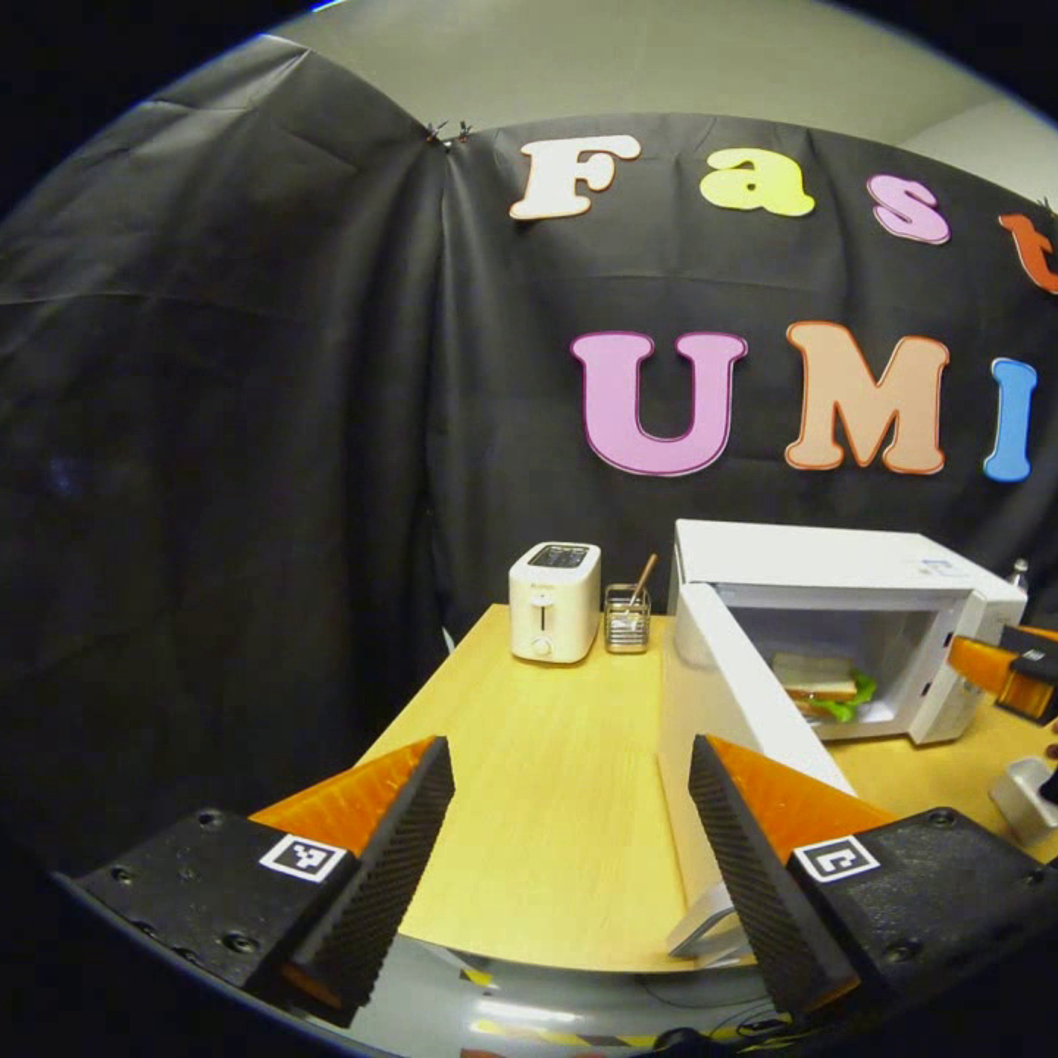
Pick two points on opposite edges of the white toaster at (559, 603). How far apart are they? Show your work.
Real size ~ 13.4 cm
Edge pixels: (509, 603), (600, 603)
Size in the image = 600 - 509 = 91 px
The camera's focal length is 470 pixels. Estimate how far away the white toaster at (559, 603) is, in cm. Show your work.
Depth = focal length * real size / size in the image = 470 * 13.4 / 91 = 69.2 cm
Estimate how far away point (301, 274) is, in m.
0.526
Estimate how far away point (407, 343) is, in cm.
75.9
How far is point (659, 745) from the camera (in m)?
0.449
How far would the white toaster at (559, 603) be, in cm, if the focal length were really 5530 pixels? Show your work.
Depth = focal length * real size / size in the image = 5530 * 13.4 / 91 = 814.3 cm
